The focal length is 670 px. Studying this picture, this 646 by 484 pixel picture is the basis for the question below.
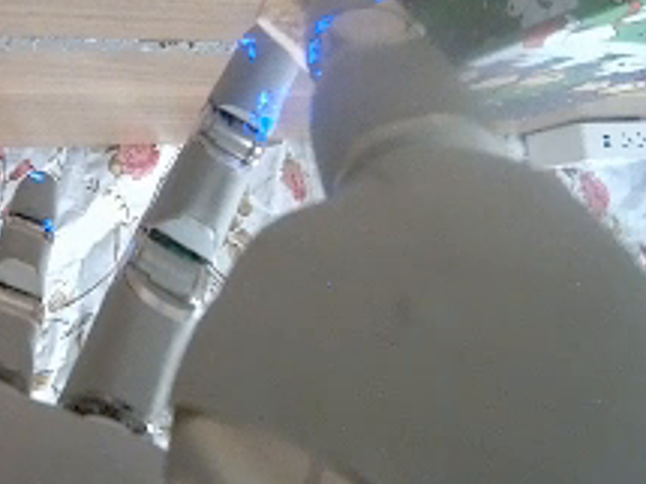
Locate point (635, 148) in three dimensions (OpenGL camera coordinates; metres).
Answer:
(0.362, 0.111, -1.026)

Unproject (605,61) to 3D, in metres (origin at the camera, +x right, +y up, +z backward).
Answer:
(0.112, 0.073, -0.347)

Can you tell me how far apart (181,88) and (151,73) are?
0.149 ft

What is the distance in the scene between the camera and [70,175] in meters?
0.591

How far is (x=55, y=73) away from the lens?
377 mm

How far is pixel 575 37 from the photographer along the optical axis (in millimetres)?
295

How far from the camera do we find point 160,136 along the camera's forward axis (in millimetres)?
610

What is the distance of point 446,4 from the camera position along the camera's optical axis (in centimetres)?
31.1

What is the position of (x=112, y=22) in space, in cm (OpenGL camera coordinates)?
(-10.2, 10.1, -31.8)

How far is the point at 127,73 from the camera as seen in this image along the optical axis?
1.335 feet

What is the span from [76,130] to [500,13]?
0.350 meters

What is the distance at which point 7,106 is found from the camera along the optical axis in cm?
42.0

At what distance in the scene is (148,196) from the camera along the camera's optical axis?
64.4cm

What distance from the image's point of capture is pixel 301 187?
2.453 feet
